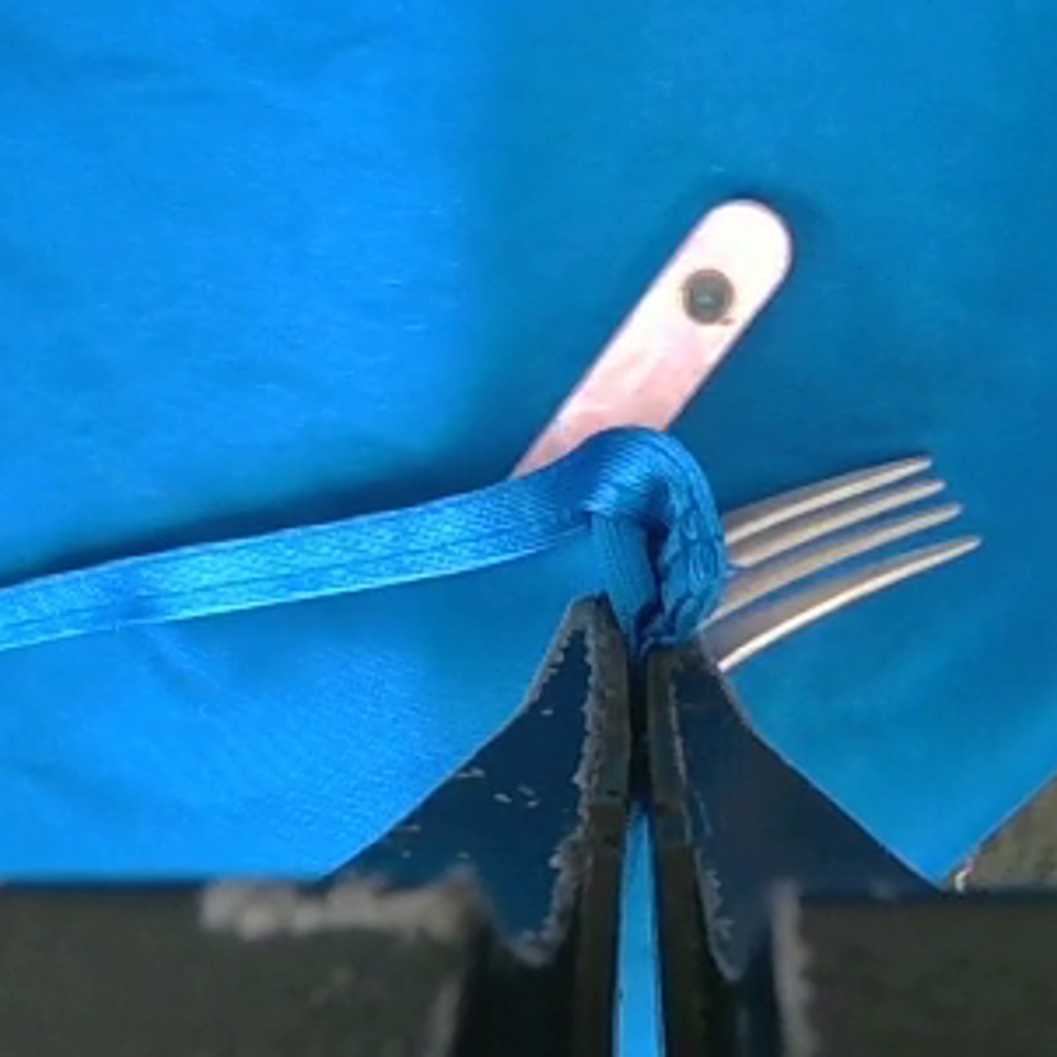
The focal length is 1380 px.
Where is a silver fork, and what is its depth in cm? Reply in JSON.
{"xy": [799, 537], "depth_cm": 17.2}
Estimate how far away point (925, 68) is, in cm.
15.7
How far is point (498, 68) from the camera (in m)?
0.162
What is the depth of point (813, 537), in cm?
17.2
